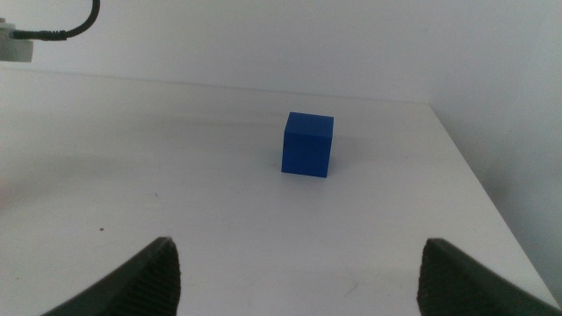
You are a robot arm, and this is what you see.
Query: Of the two, the blue cube near x=308, y=144 and the spot at pixel x=49, y=30, which is closest to the camera?
Result: Should be the blue cube near x=308, y=144.
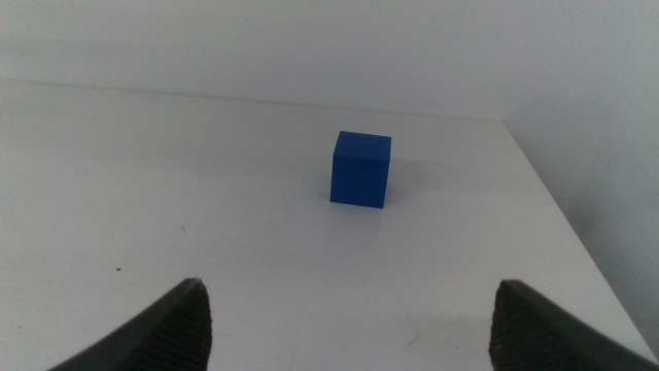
Query: Of the two, the blue cube near x=361, y=169 and the spot at pixel x=312, y=162, which is closest to the camera?
Result: Should be the blue cube near x=361, y=169.
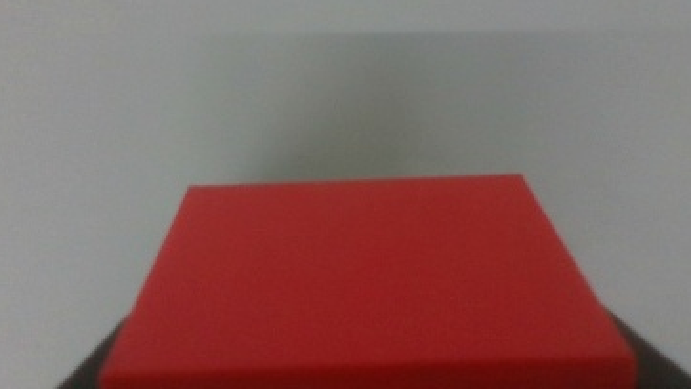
Query: Of the two, the red cube near x=373, y=325 and the spot at pixel x=663, y=31, which is closest to the camera?
Result: Should be the red cube near x=373, y=325.
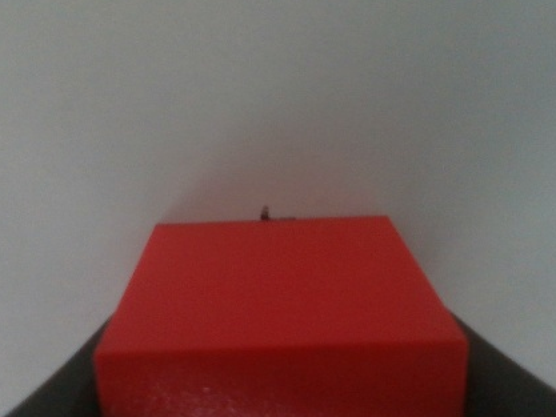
Query: Of the two, the spot at pixel x=75, y=256 and the spot at pixel x=210, y=360, which is closest to the camera?
Result: Should be the spot at pixel x=210, y=360.
